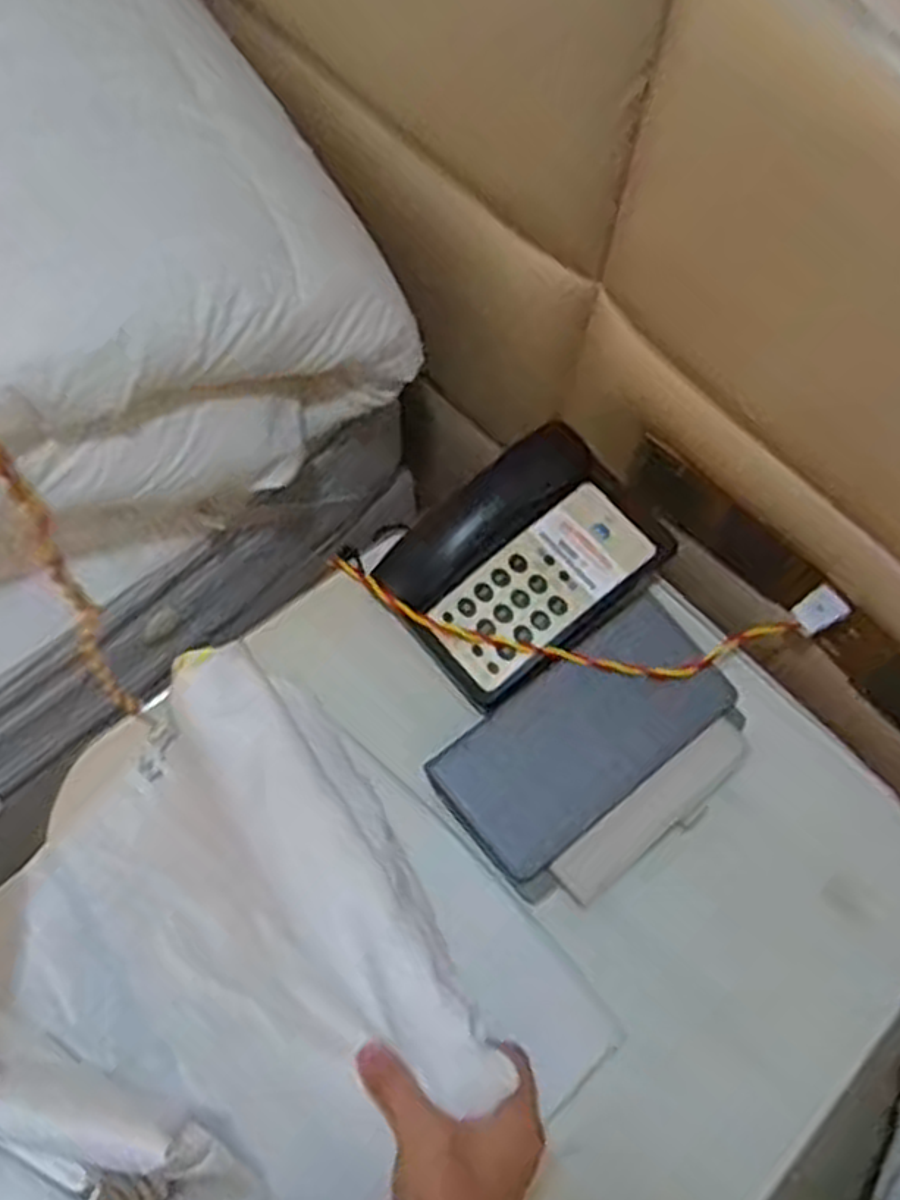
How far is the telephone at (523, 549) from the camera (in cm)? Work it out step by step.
Edges: (426, 640), (619, 485)
True size across the view ≈ 20.3 cm
Apparent size = √((619 − 426)² + (640 − 485)²) = 248 px
Focal length ≈ 1060 px
Depth = focal length × true size ÷ apparent size = 1060 × 20.3 ÷ 248 = 86.8 cm
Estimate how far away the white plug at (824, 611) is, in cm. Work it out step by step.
Edges: (798, 631), (842, 597)
True size across the view ≈ 4.6 cm
Apparent size = √((842 − 798)² + (631 − 597)²) = 56 px
Depth = focal length × true size ÷ apparent size = 1060 × 4.6 ÷ 56 = 87.1 cm
